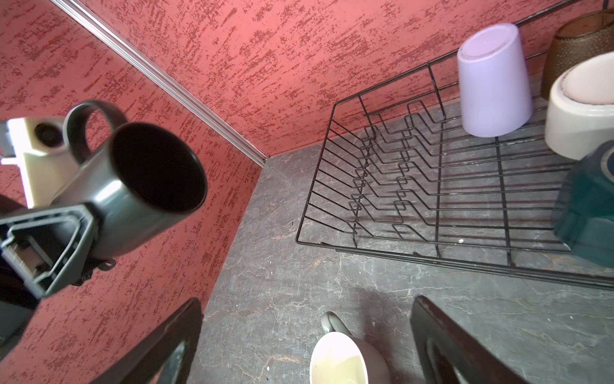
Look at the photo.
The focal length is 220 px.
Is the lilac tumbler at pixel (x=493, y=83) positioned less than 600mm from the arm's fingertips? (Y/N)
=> Y
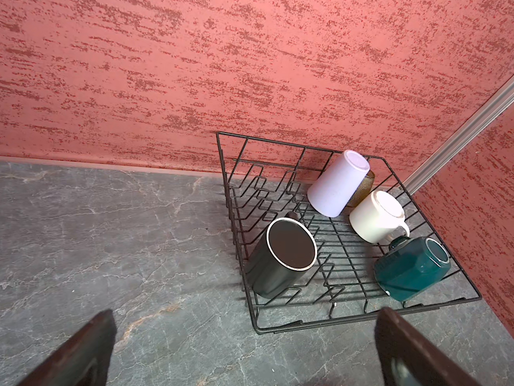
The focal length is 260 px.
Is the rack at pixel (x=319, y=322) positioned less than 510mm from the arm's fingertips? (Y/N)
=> Y
